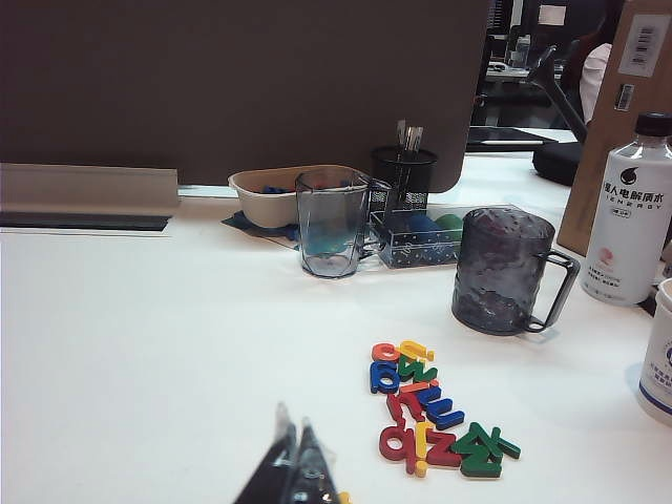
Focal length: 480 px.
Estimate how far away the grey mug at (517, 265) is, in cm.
44.5
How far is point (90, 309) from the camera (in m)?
0.440
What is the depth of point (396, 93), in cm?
66.7
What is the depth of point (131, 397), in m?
0.342
